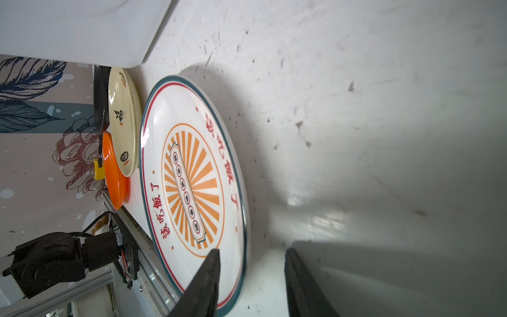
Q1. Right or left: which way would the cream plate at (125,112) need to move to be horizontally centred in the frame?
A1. Right

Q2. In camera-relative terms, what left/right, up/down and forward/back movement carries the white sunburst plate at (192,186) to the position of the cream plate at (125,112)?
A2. 6.2 inches left, 3.6 inches up, 5.5 inches forward

